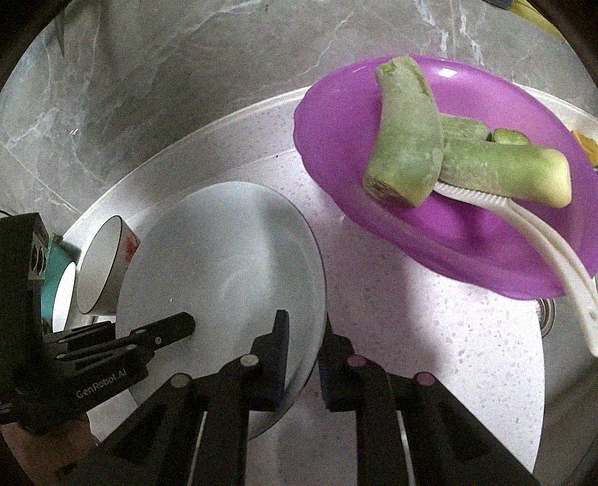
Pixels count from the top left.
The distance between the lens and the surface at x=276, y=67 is 155 millimeters.
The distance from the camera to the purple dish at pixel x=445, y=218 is 142 millimeters.
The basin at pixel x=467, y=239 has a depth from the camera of 131 millimeters.
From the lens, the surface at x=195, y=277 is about 190 millimeters away.
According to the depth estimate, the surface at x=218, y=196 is 161 millimeters from the camera.
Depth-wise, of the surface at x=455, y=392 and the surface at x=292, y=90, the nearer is the surface at x=455, y=392.
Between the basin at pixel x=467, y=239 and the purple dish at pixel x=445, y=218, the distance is 23 millimeters.
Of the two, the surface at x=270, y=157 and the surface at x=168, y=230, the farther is the surface at x=270, y=157.
